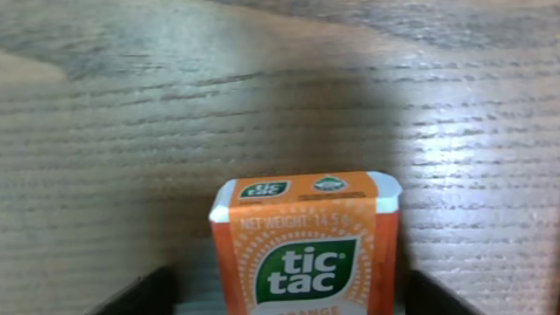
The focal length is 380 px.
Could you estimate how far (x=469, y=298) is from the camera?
3.96 inches

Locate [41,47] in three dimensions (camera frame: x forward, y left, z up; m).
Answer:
(0.081, 0.051, 0.024)

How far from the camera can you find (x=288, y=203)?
7.6cm

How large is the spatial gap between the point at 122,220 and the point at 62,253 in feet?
0.063

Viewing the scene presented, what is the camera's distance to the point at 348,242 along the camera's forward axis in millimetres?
78

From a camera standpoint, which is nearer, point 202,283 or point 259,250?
point 259,250

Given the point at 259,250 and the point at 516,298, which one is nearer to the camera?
the point at 259,250

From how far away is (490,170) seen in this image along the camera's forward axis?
89 mm

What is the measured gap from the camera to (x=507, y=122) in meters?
0.085

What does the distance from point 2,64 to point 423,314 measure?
0.102 metres

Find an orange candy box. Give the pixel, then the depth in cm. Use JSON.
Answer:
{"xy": [307, 258], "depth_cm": 7.9}

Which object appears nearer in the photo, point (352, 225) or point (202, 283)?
point (352, 225)

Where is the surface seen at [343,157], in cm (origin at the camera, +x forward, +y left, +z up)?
(8.8, -1.5, 0.0)

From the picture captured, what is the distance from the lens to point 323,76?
82mm

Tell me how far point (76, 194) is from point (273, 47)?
0.193 ft

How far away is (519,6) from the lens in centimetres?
7.7

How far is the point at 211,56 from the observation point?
0.266ft
